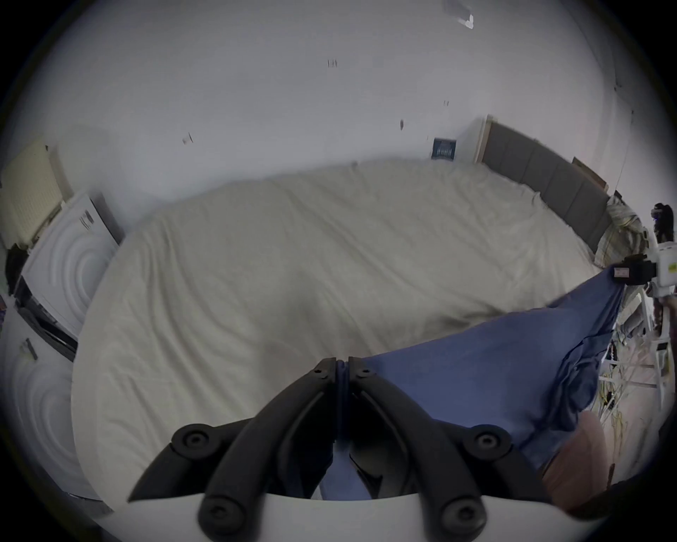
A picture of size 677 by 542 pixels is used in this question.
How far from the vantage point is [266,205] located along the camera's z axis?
22.60 inches

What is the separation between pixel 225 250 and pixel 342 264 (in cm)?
29.2

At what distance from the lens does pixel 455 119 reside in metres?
0.771

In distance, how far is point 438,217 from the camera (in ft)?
1.691

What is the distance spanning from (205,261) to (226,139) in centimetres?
57.8

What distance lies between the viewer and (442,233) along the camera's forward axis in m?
0.472

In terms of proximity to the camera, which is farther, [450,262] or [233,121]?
[233,121]

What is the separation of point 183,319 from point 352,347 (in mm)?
334

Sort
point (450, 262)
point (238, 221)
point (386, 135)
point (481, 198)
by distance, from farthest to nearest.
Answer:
point (386, 135), point (481, 198), point (238, 221), point (450, 262)

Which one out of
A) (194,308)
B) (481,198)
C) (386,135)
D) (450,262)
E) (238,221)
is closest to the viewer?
(194,308)

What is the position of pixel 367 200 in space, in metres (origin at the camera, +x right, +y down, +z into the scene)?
(0.083, -0.209, 0.566)

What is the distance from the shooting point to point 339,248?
0.433 meters

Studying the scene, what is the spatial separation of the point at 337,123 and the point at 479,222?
0.685 metres

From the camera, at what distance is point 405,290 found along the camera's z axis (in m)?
0.361

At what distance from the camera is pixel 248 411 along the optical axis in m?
0.230

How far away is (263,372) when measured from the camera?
0.270 meters

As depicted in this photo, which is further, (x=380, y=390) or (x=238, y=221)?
(x=238, y=221)

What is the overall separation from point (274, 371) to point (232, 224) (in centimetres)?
43.4

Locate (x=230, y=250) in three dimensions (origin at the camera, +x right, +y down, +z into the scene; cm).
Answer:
(-26.4, -5.1, 44.3)

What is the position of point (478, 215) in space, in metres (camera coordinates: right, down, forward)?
(0.446, -0.179, 0.528)

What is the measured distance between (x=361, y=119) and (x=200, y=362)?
3.304 feet

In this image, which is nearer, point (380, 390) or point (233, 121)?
point (380, 390)

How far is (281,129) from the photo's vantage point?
67.5 centimetres
